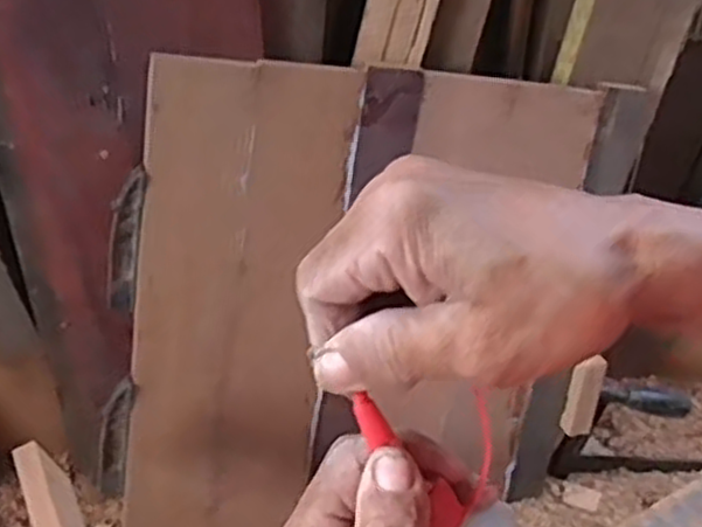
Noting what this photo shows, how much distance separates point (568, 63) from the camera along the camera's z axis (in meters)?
1.013

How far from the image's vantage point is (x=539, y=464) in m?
1.186

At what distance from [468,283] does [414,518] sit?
0.292 feet

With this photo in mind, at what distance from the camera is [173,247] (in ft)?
2.974

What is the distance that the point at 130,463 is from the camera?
1.011 meters

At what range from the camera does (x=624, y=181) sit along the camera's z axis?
1036mm

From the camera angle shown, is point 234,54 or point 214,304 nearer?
point 234,54

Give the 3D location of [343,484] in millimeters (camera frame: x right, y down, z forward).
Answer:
(-2, 83, 322)

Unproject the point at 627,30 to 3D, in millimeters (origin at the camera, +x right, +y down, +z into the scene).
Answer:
(324, -271, 989)

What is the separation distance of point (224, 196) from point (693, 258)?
677mm

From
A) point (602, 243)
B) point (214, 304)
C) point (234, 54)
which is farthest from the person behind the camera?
point (214, 304)

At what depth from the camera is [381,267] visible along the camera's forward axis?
0.282 m

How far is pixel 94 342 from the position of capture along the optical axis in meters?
1.014

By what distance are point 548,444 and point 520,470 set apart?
54mm

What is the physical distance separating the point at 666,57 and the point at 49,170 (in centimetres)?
71.6

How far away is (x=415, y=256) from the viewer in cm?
27.6

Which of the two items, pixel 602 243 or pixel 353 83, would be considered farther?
pixel 353 83

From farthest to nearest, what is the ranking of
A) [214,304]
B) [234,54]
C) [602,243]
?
[214,304], [234,54], [602,243]

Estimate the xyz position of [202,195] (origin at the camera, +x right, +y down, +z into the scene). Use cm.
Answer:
(-15.4, -7.1, 89.5)

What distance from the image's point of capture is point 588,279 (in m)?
0.268

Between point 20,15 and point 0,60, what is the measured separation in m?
0.047

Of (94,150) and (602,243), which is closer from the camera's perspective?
(602,243)

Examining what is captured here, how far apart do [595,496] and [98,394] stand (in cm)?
69.8
